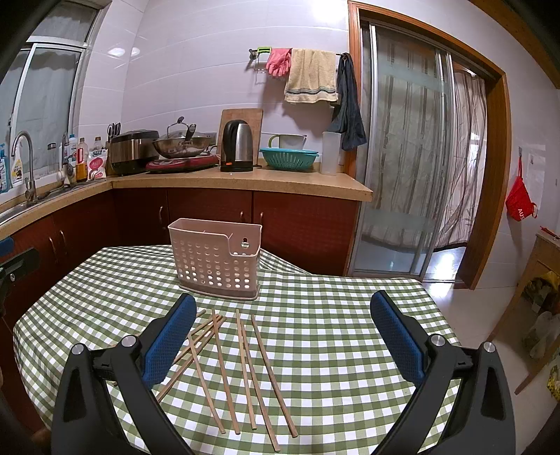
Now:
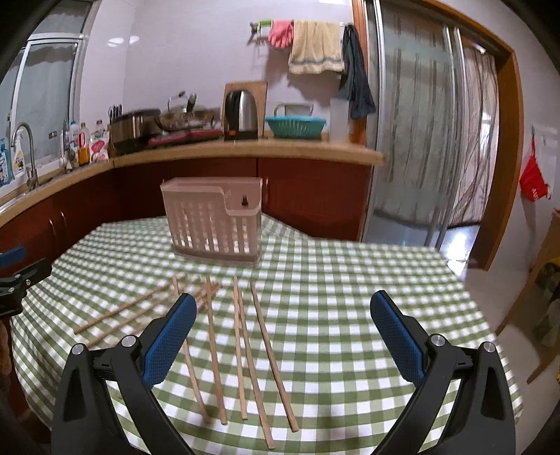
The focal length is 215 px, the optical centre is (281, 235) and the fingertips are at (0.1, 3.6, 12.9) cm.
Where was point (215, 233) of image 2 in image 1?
[218, 272]
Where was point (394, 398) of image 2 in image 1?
[373, 411]
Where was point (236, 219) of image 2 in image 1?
[239, 261]
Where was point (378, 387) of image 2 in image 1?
[361, 402]
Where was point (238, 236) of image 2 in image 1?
[240, 274]
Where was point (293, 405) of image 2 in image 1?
[293, 417]
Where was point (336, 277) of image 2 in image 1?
[325, 310]
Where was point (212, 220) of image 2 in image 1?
[217, 260]
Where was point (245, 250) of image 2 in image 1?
[245, 286]
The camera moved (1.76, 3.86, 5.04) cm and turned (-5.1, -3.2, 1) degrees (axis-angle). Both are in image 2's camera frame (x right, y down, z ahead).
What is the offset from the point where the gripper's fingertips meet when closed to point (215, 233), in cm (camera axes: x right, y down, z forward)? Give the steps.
In image 1: (218, 272)
Lens distortion: small
Without the rotation = (218, 272) rotated by (5.1, 3.2, -1) degrees = (232, 253)
Disparity in y = 253 - 233 = 20 px
Pixels from centre = 253 - 235 = 18 px
Depth = (focal length × move down - pixels from centre × move ahead) / disparity = (215 × 3.86 - 18 × 5.04) / 20 = (829.9 - 90.72) / 20 = 739.18 / 20 = 37.0 cm
Right of the camera ≈ -11.9 cm
Down from the camera ≈ -0.3 cm
Offset = (right, down, depth) - fingertips = (-11.9, -0.3, 37.0) - (0.1, 3.6, 12.9) = (-12.0, -3.9, 24.1) cm
Is that point where the fingertips would close? no
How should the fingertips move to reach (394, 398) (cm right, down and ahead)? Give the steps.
In image 1: (373, 411)
Lens distortion: too large to triangulate
Estimated depth ≈ 16.2 cm
Right of the camera ≈ 12.6 cm
Down from the camera ≈ 18.2 cm
Offset = (right, down, depth) - fingertips = (12.6, 18.2, 16.2) - (0.1, 3.6, 12.9) = (12.5, 14.6, 3.3) cm
Is that point where the fingertips would close? no
